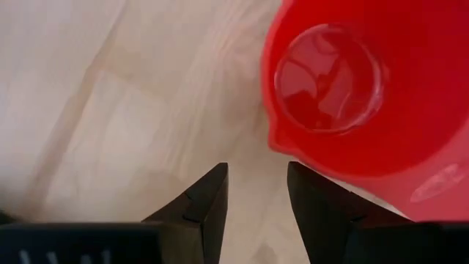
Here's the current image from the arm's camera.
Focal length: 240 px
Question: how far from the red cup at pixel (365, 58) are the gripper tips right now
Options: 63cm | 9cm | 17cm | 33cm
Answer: 9cm

